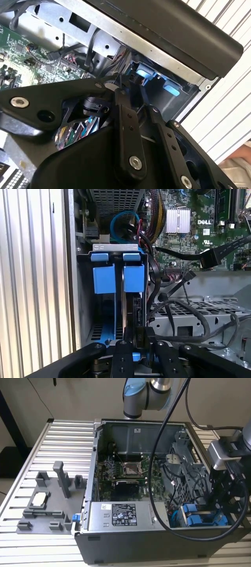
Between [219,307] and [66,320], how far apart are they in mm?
288

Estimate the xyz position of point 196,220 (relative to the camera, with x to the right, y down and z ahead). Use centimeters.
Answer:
(13.2, -12.0, 28.6)

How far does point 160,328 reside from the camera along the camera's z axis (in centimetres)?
22.3

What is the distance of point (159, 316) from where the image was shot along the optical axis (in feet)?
0.741

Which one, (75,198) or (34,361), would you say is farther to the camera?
(34,361)

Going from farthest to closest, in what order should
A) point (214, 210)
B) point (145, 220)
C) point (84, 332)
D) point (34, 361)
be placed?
1. point (34, 361)
2. point (214, 210)
3. point (145, 220)
4. point (84, 332)

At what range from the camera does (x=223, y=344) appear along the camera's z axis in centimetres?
23.1

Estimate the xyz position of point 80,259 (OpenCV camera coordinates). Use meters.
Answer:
(-0.044, -0.024, 0.149)

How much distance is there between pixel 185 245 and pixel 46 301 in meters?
0.288

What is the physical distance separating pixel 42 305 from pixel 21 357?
11.8 centimetres

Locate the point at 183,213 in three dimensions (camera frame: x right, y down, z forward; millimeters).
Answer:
(104, -127, 275)

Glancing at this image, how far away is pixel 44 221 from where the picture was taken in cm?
28.5

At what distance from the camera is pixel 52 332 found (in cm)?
30.9

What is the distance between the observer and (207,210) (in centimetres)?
28.5

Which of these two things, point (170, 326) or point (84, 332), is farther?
point (170, 326)

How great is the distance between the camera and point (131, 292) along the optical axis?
16.0 centimetres

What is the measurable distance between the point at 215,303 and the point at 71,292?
10.97 inches

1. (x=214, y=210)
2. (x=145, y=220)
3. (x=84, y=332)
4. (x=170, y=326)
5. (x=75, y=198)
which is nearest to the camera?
(x=75, y=198)

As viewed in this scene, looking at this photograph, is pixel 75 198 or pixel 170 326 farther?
pixel 170 326

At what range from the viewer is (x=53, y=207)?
0.284 meters

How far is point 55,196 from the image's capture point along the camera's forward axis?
0.283m

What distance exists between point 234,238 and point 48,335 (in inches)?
16.30

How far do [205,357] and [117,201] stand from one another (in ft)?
0.541
